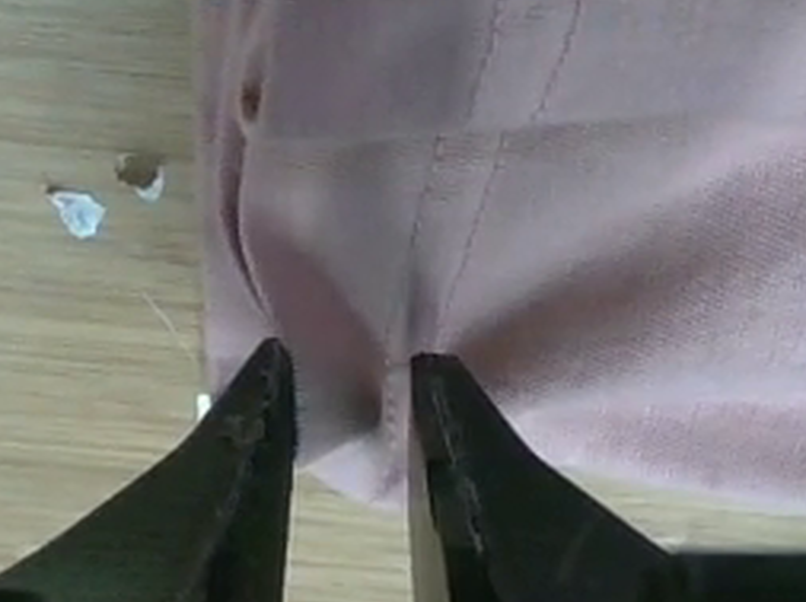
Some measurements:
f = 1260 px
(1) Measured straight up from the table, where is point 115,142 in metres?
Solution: Relative to the table, the height of point 115,142 is 0.000 m.
